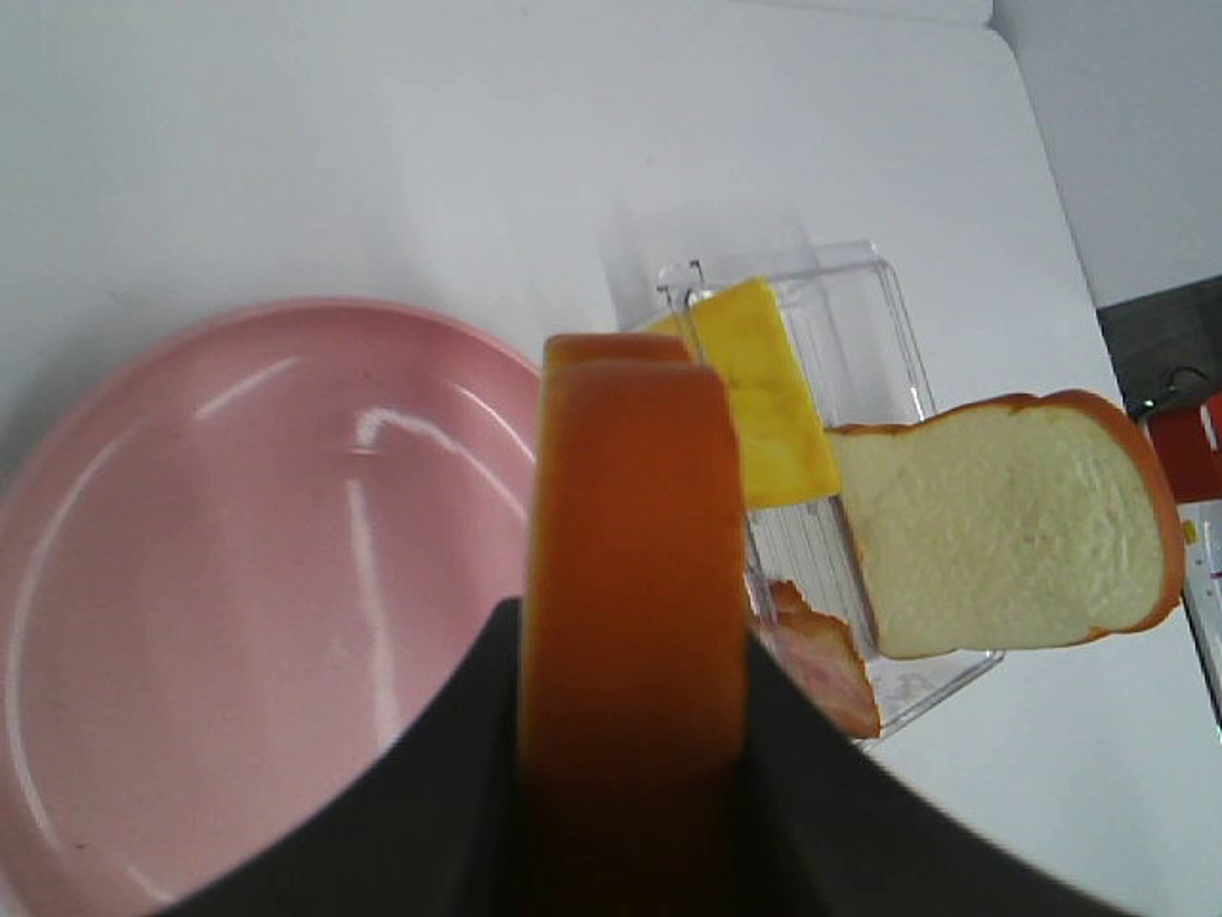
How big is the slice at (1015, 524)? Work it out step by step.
True span: about 13.0 cm
Edges: (858, 555), (1169, 494)
Span in the image = sqrt((1169 - 858)^2 + (555 - 494)^2) = 317 px
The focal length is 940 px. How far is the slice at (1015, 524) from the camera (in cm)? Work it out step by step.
Distance = focal length * true span / span in the image = 940 * 13.0 / 317 = 38.5 cm
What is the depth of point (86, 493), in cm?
25.4
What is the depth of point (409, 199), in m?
0.348
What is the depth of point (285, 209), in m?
0.319
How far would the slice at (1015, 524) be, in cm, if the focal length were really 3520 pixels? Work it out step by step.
Distance = focal length * true span / span in the image = 3520 * 13.0 / 317 = 144.4 cm
